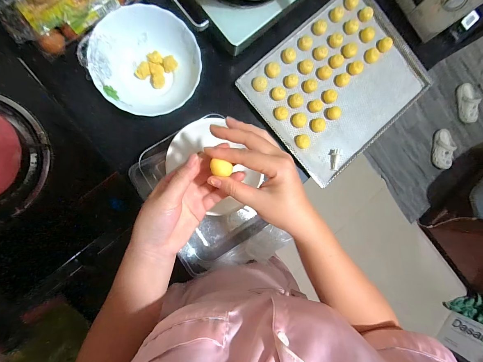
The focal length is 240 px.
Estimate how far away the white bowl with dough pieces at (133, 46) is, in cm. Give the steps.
Edges: (85, 59), (202, 59)
Physical size ~ 23.0 cm
Size in the image = 202 - 85 = 117 px
Distance = focal length * physical size / size in the image = 240 * 23.0 / 117 = 47.2 cm
